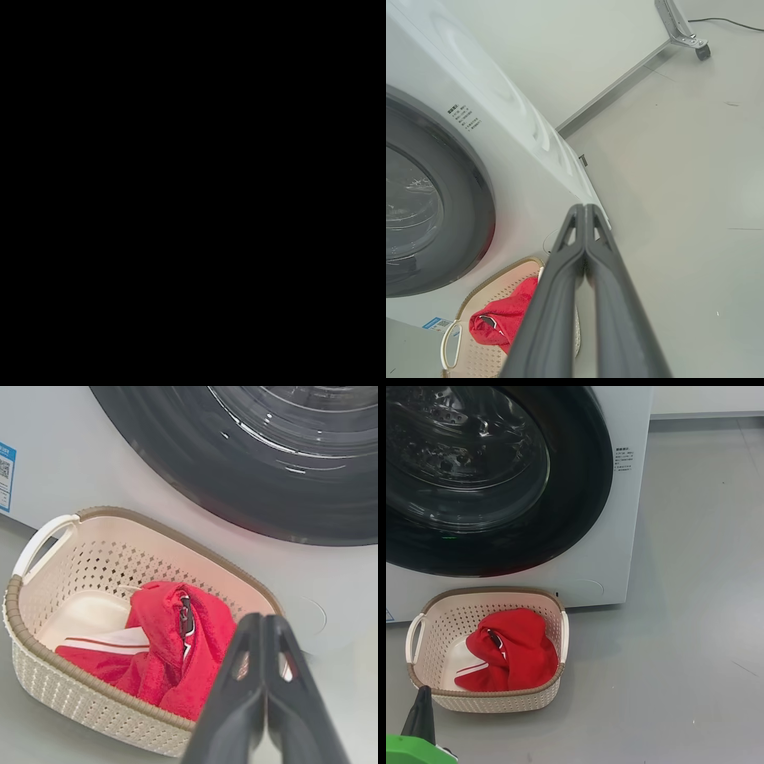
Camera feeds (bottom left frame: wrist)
Input: Verify: pixel column 9, row 639 has smaller depth from the camera than pixel column 52, row 691.
[1] Yes
[2] No
Output: 2
Input: Straight-line distance, pixel column 4, row 681 to pixel column 128, row 506?
[1] 23.0 cm
[2] 12.2 cm
Output: 1
Input: Which is further into the scene, pixel column 114, row 433 or pixel column 128, row 506?
[1] pixel column 128, row 506
[2] pixel column 114, row 433
Output: 1
Input: What's the depth of pixel column 4, row 681 in this frame?
[1] 30.7 cm
[2] 74.3 cm
[3] 19.8 cm
[4] 47.8 cm
Output: 4
Input: So how far away from us is pixel column 248, row 512 in this picture?
[1] 41.9 cm
[2] 86.0 cm
[3] 20.4 cm
[4] 176.7 cm
Output: 1
